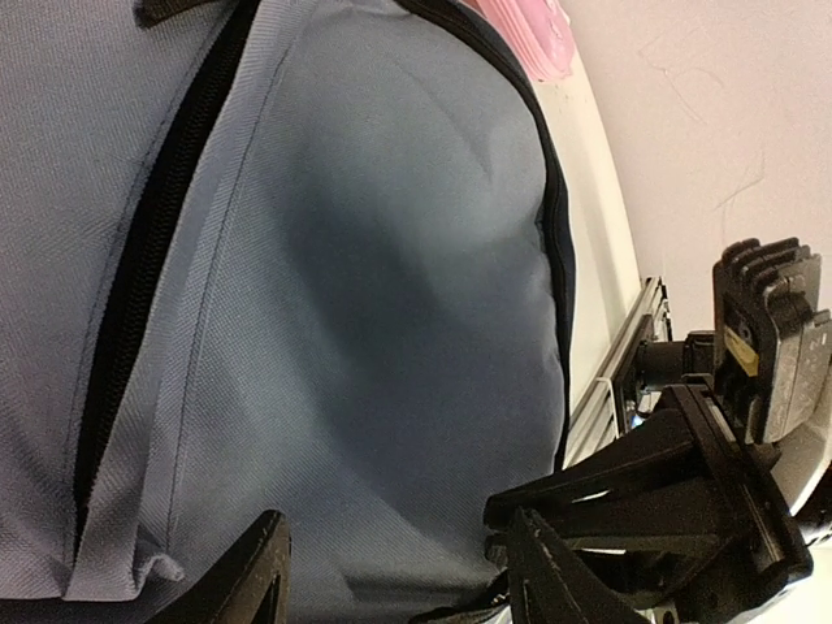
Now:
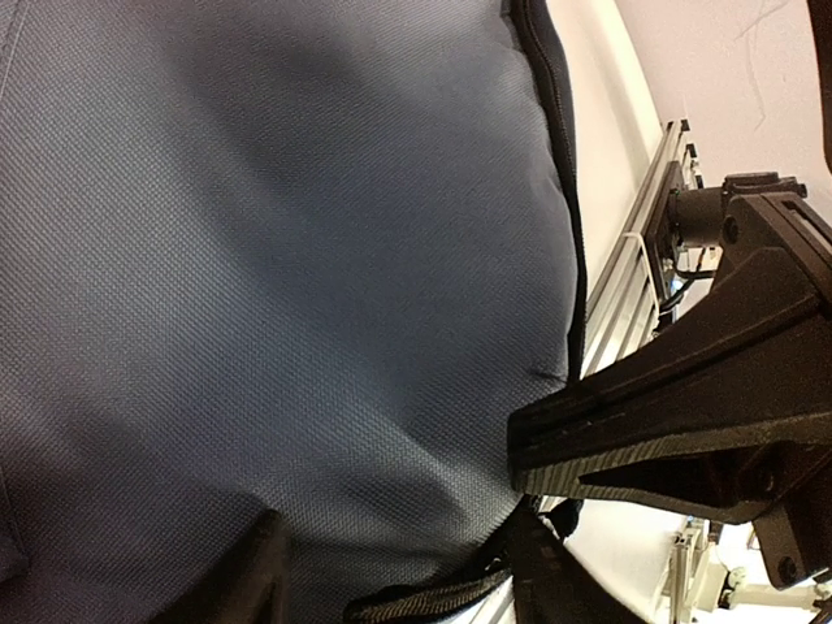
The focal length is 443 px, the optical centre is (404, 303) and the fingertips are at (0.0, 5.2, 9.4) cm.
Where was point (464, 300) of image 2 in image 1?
[486, 433]
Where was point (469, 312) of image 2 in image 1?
[490, 441]
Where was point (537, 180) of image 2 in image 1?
[545, 356]
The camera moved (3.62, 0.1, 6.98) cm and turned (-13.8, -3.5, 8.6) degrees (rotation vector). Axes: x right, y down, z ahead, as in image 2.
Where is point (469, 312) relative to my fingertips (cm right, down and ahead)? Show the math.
Match in image 1: (490, 441)
Lens distortion: too large to triangulate
Estimated depth ≈ 11.8 cm
Right of the camera = (x − centre x) × depth / focal length = (469 − 404) × 11.8 / 443 = 1.7 cm
Down from the camera = (y − centre y) × depth / focal length = (312 − 303) × 11.8 / 443 = 0.2 cm
From the fingertips = (right, down, depth) − fingertips = (1.7, 0.2, 11.8) − (0.0, 5.2, 9.4) = (1.7, -5.0, 2.4) cm
Between the fingers? no
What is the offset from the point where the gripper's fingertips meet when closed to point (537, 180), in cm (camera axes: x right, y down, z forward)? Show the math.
Match in image 1: (545, 356)
Lens distortion: too large to triangulate
Estimated depth ≈ 13.3 cm
Right of the camera ≈ 4.2 cm
Down from the camera ≈ -3.9 cm
From the fingertips = (right, down, depth) − fingertips = (4.2, -3.9, 13.3) − (0.0, 5.2, 9.4) = (4.2, -9.1, 3.9) cm
Between the fingers? no
